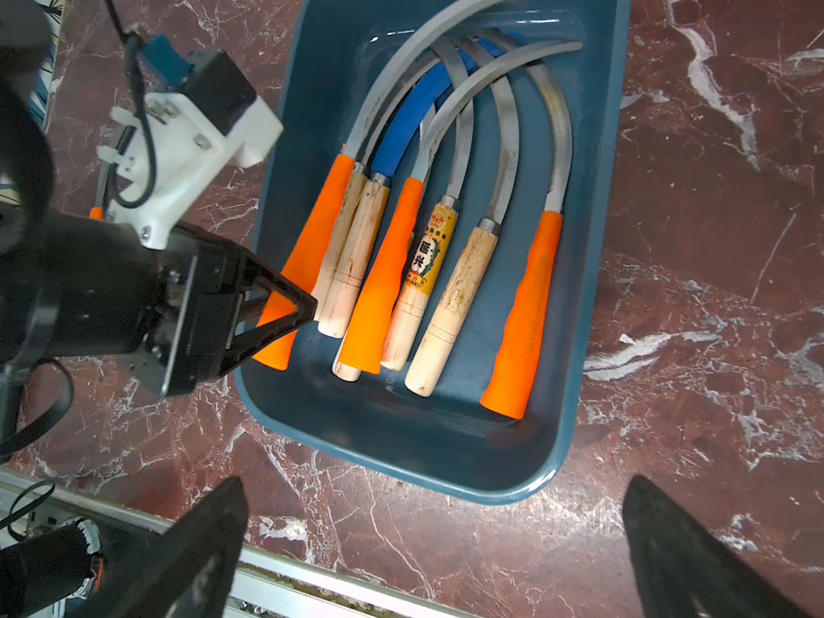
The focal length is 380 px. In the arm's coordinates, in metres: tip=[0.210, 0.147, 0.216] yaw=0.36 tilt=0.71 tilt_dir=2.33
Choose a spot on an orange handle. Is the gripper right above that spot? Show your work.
Orange handle: at (506, 396)
Spot straight below the gripper: (517, 406)
Gap right in the picture ~ -0.007 m
Gap up in the picture ~ 0.006 m
Picture right, in the arm's axes = (cos(yaw), sin(yaw)) = (cos(0.36), sin(0.36)) = (0.936, 0.352)
Picture up, in the arm's axes = (-sin(yaw), cos(yaw)) = (-0.352, 0.936)
Move = gap right * picture right + gap up * picture up = -0.007 * (0.936, 0.352) + 0.006 * (-0.352, 0.936) = (-0.009, 0.003) m
New position = tip + move = (0.210, 0.147) + (-0.009, 0.003) = (0.201, 0.150) m
Distance to move = sqrt((-0.009)**2 + 0.003**2) = 0.009 m
Lined up (within 0.02 m)? 0.009 < 0.02, so yes
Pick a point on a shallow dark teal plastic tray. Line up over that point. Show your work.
Shallow dark teal plastic tray: at (435, 440)
Spot straight below the gripper: (517, 406)
Gap right in the picture ~ -0.060 m
Gap up in the picture ~ -0.026 m
Picture right, in the arm's axes = (cos(yaw), sin(yaw)) = (cos(0.36), sin(0.36)) = (0.936, 0.352)
Picture up, in the arm's axes = (-sin(yaw), cos(yaw)) = (-0.352, 0.936)
Move = gap right * picture right + gap up * picture up = -0.060 * (0.936, 0.352) + (-0.026) * (-0.352, 0.936) = (-0.047, -0.045) m
New position = tip + move = (0.210, 0.147) + (-0.047, -0.045) = (0.163, 0.102) m
Distance to move = sqrt((-0.047)**2 + (-0.045)**2) = 0.065 m
Lined up to begin with (within 0.02 m)? 0.065 >= 0.02, so no
